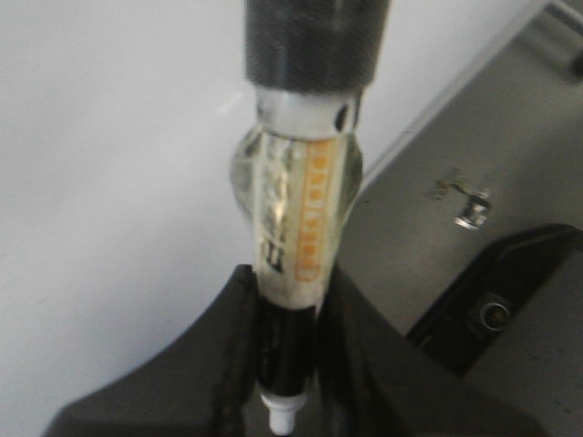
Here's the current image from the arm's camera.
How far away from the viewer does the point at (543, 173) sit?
104.5 cm
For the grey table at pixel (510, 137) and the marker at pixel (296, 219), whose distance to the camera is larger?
the grey table
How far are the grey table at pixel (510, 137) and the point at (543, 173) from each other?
11.1 cm
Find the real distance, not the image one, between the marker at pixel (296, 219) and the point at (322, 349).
4.0 cm
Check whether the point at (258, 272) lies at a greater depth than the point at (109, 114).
nope
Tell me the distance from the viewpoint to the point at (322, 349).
11.1 cm
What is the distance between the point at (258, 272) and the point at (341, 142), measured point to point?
3.9 cm
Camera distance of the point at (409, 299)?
102.7 cm
